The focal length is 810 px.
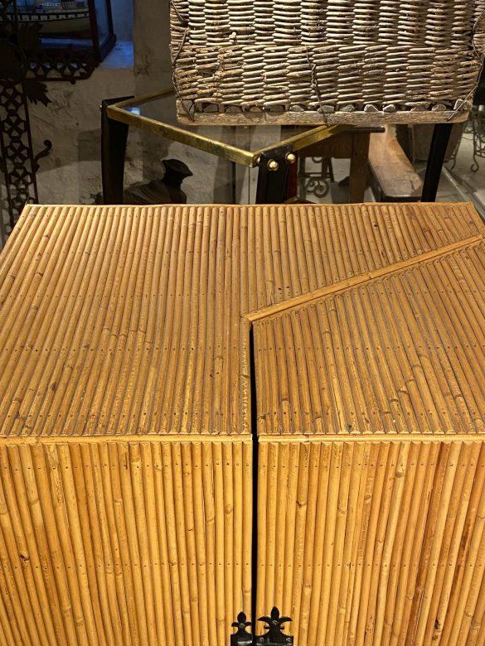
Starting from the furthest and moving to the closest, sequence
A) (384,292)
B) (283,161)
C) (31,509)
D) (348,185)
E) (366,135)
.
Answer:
(348,185), (366,135), (283,161), (384,292), (31,509)

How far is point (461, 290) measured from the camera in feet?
3.84

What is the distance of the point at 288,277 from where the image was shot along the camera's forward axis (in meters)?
1.20

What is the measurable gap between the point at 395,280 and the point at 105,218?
1.63 feet

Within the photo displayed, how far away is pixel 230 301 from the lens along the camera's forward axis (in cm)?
114

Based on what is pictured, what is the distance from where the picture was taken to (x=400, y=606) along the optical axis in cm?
101

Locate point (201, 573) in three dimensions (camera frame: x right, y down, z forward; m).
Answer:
(-0.05, 0.31, 0.99)

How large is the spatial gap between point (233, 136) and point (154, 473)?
1.17 m

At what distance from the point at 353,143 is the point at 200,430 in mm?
1502

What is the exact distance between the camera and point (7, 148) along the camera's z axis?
297 cm

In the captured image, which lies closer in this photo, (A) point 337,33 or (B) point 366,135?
(A) point 337,33

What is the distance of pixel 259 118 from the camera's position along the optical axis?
4.13ft

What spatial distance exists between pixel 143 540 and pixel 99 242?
52 cm

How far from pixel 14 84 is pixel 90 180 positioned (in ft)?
1.39

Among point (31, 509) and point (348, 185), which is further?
point (348, 185)

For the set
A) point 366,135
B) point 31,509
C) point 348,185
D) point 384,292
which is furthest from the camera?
point 348,185

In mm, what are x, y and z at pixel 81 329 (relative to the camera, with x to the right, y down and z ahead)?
(-215, 9, 1078)

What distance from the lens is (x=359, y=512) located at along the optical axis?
935mm

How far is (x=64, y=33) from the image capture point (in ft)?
9.33

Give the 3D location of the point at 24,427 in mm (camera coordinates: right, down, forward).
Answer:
(-245, 118, 899)

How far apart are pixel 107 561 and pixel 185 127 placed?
128cm

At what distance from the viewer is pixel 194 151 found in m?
3.05

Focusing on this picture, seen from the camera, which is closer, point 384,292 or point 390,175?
point 384,292
